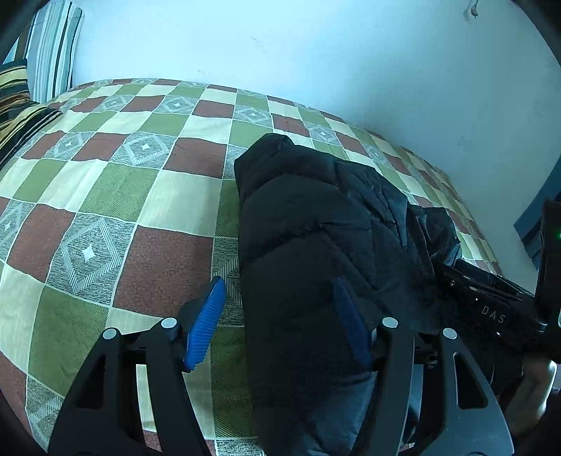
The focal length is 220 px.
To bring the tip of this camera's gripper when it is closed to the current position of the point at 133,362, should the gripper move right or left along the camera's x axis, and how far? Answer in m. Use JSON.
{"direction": "left", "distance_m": 0.057}

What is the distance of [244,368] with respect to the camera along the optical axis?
0.16 m

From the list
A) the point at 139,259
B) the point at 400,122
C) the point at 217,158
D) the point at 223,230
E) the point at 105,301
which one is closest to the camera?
the point at 105,301

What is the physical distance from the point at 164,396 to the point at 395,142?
1.03 metres

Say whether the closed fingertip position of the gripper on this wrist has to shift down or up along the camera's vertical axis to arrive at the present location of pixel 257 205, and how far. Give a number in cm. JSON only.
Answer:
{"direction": "up", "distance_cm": 5.6}

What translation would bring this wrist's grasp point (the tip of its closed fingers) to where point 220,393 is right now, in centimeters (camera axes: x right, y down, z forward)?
(-5.0, 10.6, 0.8)

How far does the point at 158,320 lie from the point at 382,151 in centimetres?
74.1

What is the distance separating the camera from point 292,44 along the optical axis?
20.07 inches

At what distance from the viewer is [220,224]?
0.865ft

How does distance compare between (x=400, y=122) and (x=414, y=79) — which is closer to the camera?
(x=414, y=79)

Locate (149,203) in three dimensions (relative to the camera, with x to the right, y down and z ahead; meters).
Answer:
(-0.169, -0.031, 0.242)

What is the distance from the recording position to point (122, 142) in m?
0.29

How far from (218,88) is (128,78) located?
0.38 metres

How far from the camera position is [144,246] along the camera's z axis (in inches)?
8.14

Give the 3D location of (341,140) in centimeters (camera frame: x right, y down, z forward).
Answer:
(17.3, -24.6, 55.8)

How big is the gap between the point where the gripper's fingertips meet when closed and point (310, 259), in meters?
0.04

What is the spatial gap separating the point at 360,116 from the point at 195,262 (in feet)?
2.61

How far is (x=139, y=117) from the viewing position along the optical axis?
359 millimetres

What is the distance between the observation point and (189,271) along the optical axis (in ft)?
0.69

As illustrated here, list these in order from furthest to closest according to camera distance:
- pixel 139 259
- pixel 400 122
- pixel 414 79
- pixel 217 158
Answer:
pixel 400 122 → pixel 414 79 → pixel 217 158 → pixel 139 259

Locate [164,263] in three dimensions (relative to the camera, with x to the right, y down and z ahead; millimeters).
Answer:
(-123, 38, 205)

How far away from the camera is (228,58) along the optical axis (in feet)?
1.74

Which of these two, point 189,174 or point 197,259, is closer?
point 197,259

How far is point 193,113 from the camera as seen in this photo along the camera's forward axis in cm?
42.3

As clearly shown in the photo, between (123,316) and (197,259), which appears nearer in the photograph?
(123,316)

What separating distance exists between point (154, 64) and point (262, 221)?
76.2 cm

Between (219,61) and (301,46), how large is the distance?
0.895 feet
